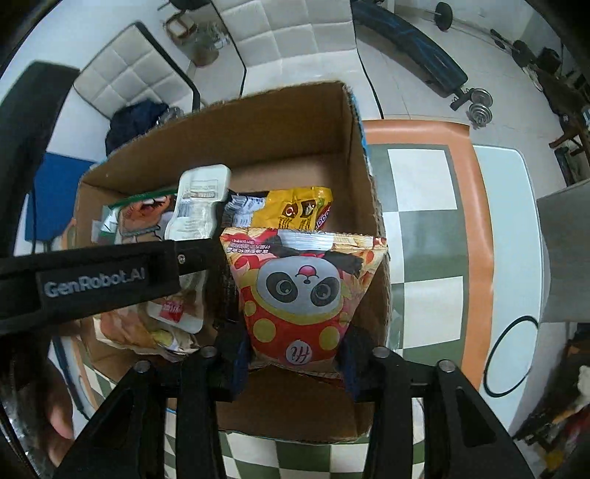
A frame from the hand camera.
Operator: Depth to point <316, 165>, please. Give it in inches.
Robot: I'd estimate 8.8 inches.
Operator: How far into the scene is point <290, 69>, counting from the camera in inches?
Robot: Point <290, 69> sits about 22.2 inches away.
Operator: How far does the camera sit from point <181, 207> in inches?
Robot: It's roughly 6.1 inches from the lens.
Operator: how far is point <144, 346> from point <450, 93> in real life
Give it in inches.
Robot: The distance is about 59.8 inches.
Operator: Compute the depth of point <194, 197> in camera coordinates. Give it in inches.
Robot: Close to 6.0 inches.
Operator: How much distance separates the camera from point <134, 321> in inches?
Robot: It's roughly 6.1 inches from the lens.
